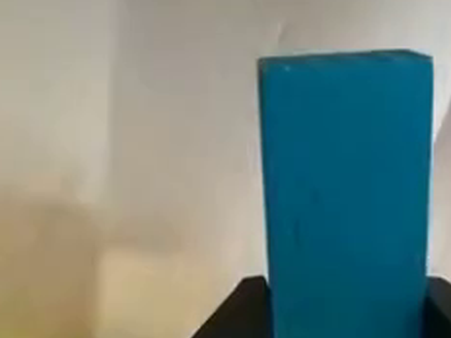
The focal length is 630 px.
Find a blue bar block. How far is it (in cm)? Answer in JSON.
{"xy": [345, 101], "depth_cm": 8.3}
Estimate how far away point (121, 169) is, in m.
0.189
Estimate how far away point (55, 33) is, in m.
0.167
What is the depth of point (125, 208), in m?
0.197
